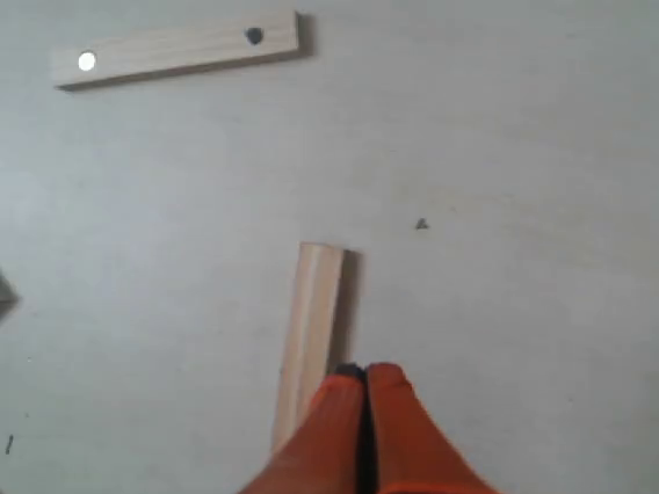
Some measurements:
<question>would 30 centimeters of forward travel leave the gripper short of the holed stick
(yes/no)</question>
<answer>No.</answer>
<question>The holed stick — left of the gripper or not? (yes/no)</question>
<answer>Yes.</answer>
